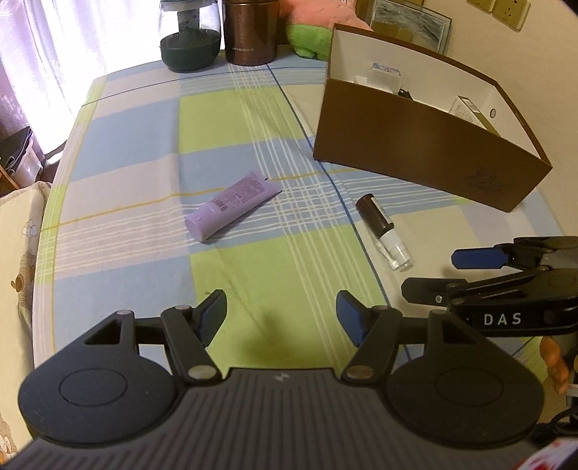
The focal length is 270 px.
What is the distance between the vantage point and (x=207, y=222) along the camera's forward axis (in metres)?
0.250

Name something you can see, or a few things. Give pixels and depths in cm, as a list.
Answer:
- brown cardboard box (426, 152): 27.8 cm
- small dark spray bottle (383, 231): 26.7 cm
- checked tablecloth (144, 152): 32.2 cm
- lilac tube (233, 204): 26.6 cm
- brown canister (250, 30): 39.9 cm

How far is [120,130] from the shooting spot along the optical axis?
34.3 cm

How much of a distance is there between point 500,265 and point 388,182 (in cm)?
18.7

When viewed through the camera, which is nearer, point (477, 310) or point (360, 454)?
point (360, 454)

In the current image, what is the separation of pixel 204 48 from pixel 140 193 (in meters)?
0.316

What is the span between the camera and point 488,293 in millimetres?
116

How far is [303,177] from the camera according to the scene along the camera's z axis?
1.052ft

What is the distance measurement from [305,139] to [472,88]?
0.372 metres

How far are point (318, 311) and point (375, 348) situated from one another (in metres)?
0.173

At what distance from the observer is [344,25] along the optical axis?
1.161ft

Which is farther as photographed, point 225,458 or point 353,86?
point 353,86

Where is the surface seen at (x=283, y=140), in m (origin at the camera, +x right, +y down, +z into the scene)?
(0.002, -0.120, 0.350)

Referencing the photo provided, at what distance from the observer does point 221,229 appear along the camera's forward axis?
275 millimetres

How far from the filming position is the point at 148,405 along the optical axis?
45 millimetres

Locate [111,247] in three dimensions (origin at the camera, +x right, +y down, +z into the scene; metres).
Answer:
(-0.185, 0.018, 0.250)

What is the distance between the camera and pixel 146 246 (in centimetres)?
25.6

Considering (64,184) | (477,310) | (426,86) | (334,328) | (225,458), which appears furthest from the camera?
(426,86)
